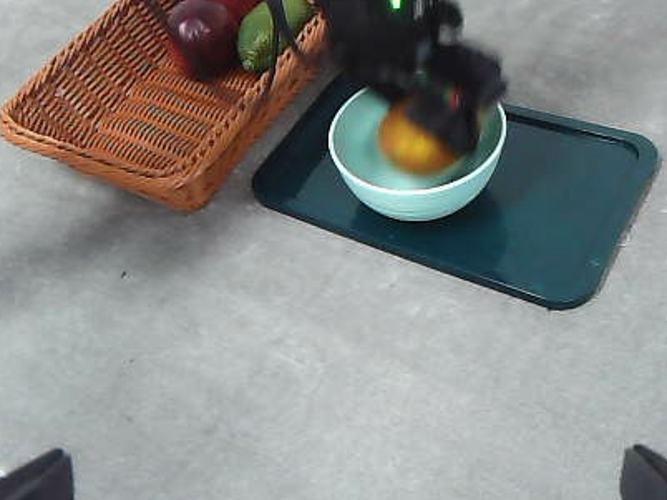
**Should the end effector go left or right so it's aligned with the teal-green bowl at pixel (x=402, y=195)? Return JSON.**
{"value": "right"}

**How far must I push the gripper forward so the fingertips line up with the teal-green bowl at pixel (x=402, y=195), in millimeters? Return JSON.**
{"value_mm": 368}

